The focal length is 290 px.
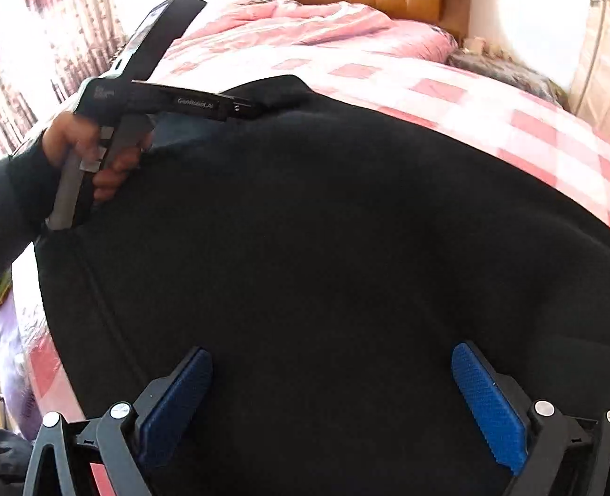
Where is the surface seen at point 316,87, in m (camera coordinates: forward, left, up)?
(0.289, -0.008, 0.179)

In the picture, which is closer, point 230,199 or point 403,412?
point 403,412

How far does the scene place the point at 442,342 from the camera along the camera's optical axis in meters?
0.099

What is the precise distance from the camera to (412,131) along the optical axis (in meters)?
0.174

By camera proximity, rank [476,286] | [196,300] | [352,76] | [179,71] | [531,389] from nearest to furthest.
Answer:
[531,389], [476,286], [196,300], [352,76], [179,71]

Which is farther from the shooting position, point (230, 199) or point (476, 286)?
point (230, 199)

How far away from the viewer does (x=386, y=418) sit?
8.7 centimetres

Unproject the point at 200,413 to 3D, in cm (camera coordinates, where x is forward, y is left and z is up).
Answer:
(10.0, 4.5, -6.7)

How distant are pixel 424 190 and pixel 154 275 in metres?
0.157

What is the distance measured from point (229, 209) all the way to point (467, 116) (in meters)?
0.224

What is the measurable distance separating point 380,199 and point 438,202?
3.0 centimetres

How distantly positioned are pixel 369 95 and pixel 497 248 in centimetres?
21.5

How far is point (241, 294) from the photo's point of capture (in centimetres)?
13.1

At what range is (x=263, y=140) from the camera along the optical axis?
0.202 m

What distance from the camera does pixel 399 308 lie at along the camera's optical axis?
0.111 m

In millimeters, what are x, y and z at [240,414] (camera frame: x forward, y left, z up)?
(98, 27, -64)

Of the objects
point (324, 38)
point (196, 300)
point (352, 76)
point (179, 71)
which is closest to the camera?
point (196, 300)

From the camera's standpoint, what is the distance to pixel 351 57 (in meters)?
0.352

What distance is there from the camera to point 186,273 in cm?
14.6

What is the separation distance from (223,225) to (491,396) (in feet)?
0.494

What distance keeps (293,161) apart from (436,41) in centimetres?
119.7

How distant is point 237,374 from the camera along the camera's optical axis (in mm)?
109

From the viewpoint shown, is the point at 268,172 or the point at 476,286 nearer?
the point at 476,286
